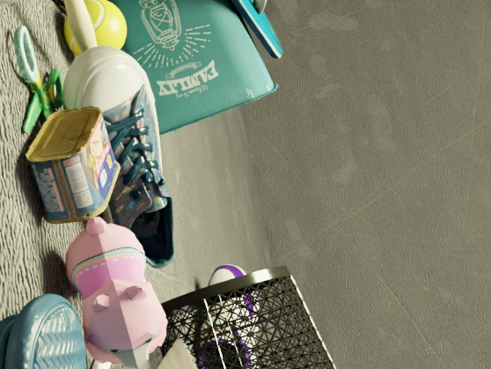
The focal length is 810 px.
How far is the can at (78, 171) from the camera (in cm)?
66.3
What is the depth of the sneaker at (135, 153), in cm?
75.3
